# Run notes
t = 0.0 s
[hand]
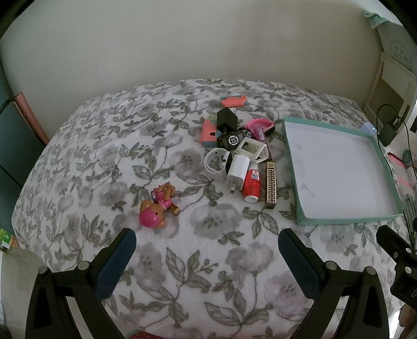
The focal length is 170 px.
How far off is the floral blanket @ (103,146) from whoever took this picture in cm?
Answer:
38.3 centimetres
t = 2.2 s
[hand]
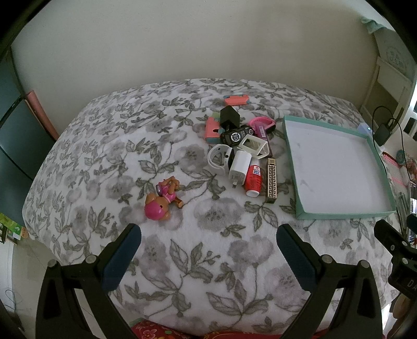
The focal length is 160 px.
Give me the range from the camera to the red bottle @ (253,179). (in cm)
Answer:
25.5 centimetres
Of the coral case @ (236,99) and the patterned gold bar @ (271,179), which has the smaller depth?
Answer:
The patterned gold bar
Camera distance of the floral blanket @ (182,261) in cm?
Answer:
21.6 centimetres
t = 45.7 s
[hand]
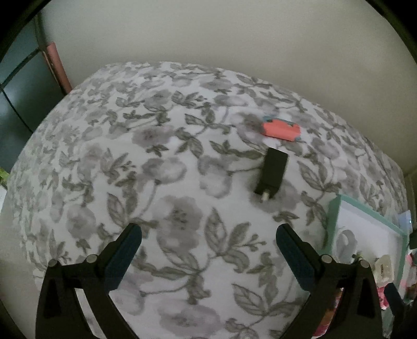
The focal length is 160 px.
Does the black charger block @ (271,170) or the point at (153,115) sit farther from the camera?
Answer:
The point at (153,115)
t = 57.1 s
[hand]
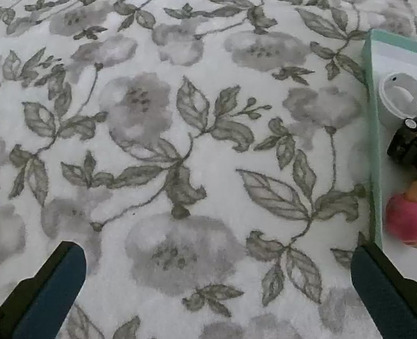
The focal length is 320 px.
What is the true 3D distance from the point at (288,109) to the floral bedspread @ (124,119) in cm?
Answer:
13.6 centimetres
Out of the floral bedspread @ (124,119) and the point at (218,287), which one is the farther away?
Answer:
The floral bedspread @ (124,119)
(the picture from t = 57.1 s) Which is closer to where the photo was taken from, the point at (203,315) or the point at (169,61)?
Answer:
The point at (203,315)
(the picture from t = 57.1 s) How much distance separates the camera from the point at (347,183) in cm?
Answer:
23.0 centimetres
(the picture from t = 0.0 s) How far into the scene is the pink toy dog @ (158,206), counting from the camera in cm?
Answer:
24.5 centimetres
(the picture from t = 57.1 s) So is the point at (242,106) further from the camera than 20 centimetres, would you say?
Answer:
Yes
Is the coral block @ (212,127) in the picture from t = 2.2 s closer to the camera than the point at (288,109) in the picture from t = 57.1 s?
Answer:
No
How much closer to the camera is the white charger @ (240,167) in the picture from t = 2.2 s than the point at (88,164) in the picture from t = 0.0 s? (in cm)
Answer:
11.3 centimetres
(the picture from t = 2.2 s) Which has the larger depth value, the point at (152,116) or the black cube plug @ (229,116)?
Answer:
The point at (152,116)
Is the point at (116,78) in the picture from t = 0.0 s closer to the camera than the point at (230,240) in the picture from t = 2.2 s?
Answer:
No
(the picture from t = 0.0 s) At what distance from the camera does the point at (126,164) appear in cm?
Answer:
33.9 centimetres
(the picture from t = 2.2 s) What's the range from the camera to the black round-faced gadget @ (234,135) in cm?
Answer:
29.8 centimetres
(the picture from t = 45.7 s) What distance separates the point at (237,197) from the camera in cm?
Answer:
20.6 centimetres
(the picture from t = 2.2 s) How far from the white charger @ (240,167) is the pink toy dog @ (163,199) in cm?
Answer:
13.2 centimetres
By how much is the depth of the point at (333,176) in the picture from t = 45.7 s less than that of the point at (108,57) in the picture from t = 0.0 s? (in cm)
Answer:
30.8 centimetres
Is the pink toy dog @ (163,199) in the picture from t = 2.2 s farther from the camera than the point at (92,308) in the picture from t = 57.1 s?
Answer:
Yes
